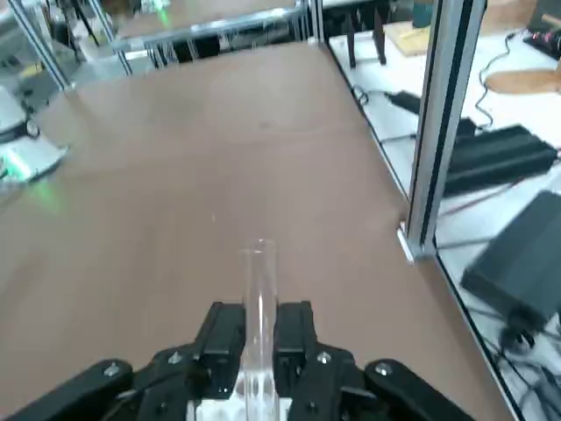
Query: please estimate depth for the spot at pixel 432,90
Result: 16.6 in.
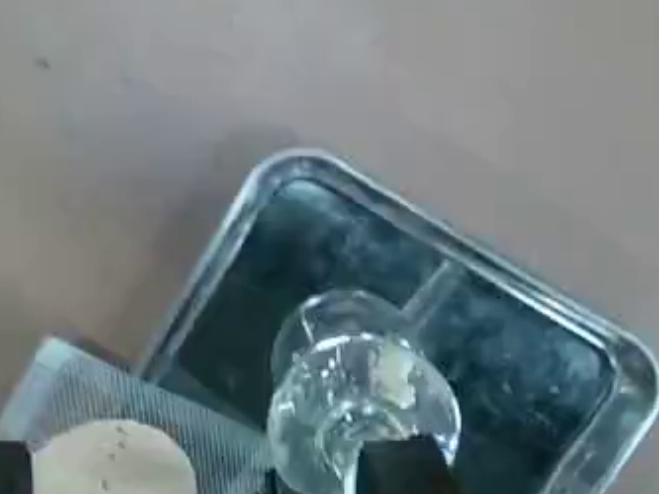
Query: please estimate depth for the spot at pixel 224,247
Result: 13.5 in.
